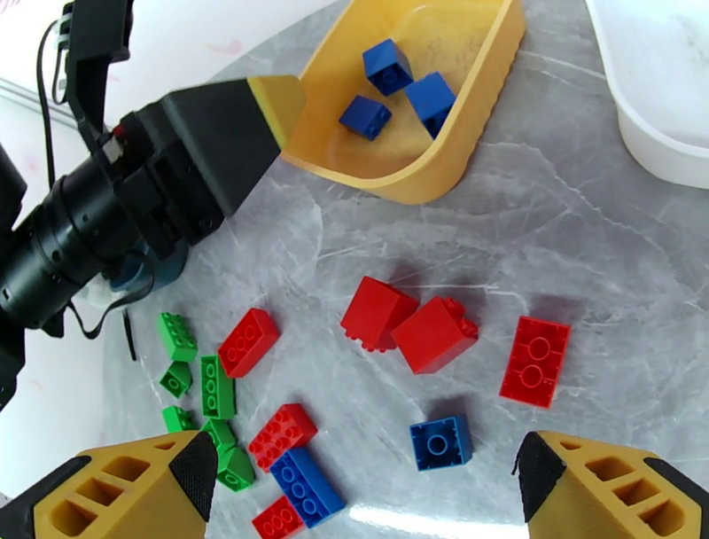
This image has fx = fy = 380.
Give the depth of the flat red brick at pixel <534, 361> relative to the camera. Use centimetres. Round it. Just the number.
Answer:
19
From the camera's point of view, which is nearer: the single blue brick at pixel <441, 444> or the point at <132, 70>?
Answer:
single blue brick at pixel <441, 444>
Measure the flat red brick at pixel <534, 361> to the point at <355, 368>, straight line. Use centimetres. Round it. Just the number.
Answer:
14
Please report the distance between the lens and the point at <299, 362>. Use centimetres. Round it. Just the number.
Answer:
31
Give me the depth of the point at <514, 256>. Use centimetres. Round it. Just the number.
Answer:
23
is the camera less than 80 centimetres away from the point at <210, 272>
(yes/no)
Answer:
Yes
